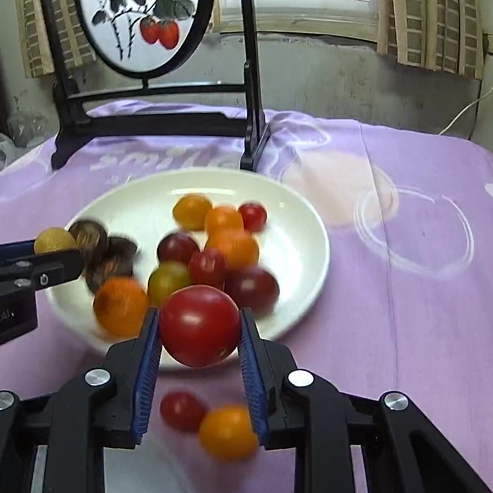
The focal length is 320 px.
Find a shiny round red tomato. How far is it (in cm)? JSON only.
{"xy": [199, 325], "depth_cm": 10.5}
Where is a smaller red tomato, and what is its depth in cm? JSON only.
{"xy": [181, 411], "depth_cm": 17.6}
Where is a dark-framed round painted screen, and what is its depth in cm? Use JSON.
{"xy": [144, 6], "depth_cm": 36.4}
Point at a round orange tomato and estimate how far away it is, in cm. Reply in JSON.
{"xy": [227, 433], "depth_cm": 15.6}
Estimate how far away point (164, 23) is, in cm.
36.4
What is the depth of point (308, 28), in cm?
80.4
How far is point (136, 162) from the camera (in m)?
0.478
